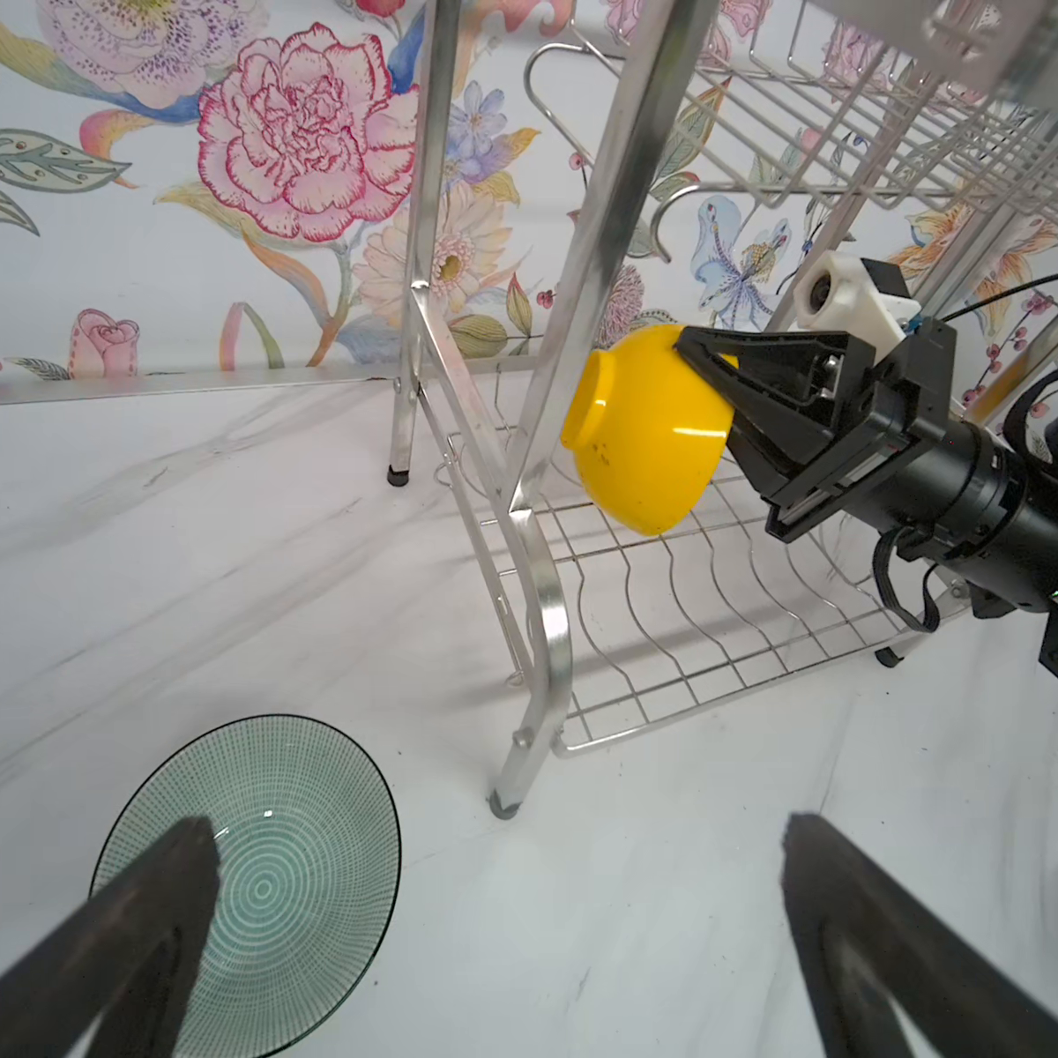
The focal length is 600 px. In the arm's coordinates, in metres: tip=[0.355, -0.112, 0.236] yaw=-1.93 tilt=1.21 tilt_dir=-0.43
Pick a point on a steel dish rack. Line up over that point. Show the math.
Steel dish rack: pixel (959, 75)
Going straight down, the gripper lands at: (402, 1009)
Offset right in the picture: about 0.060 m
Offset up in the picture: about 0.085 m
Picture right, in the arm's axes = (cos(yaw), sin(yaw)) = (cos(-1.93), sin(-1.93)) = (-0.352, -0.936)
Picture up, in the arm's axes = (-sin(yaw), cos(yaw)) = (0.936, -0.352)
Move = offset right * picture right + offset up * picture up = 0.060 * (-0.352, -0.936) + 0.085 * (0.936, -0.352) = (0.058, -0.086) m
Target = tip + move = (0.355, -0.112) + (0.058, -0.086) = (0.413, -0.198) m
Distance to move = sqrt(0.058^2 + (-0.086)^2) = 0.104 m
Lined up to begin with (within 0.02 m)? 0.104 >= 0.02, so no
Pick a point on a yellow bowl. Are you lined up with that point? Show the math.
Yellow bowl: pixel (647, 424)
Going straight down, the gripper lands at: (402, 1009)
Offset right in the picture: about 0.088 m
Offset up in the picture: about 0.195 m
Picture right, in the arm's axes = (cos(yaw), sin(yaw)) = (cos(-1.93), sin(-1.93)) = (-0.352, -0.936)
Picture up, in the arm's axes = (-sin(yaw), cos(yaw)) = (0.936, -0.352)
Move = offset right * picture right + offset up * picture up = 0.088 * (-0.352, -0.936) + 0.195 * (0.936, -0.352) = (0.152, -0.151) m
Target = tip + move = (0.355, -0.112) + (0.152, -0.151) = (0.507, -0.263) m
Distance to move = sqrt(0.152^2 + (-0.151)^2) = 0.214 m
Lined up (within 0.02 m)? 0.214 >= 0.02, so no
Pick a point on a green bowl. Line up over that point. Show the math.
Green bowl: pixel (289, 791)
Going straight down, the gripper lands at: (402, 1009)
Offset right in the picture: about -0.061 m
Offset up in the picture: about 0.072 m
Picture right, in the arm's axes = (cos(yaw), sin(yaw)) = (cos(-1.93), sin(-1.93)) = (-0.352, -0.936)
Picture up, in the arm's axes = (-sin(yaw), cos(yaw)) = (0.936, -0.352)
Move = offset right * picture right + offset up * picture up = -0.061 * (-0.352, -0.936) + 0.072 * (0.936, -0.352) = (0.089, 0.032) m
Target = tip + move = (0.355, -0.112) + (0.089, 0.032) = (0.444, -0.080) m
Distance to move = sqrt(0.089^2 + 0.032^2) = 0.095 m
Lined up to begin with (within 0.02 m)? 0.095 >= 0.02, so no
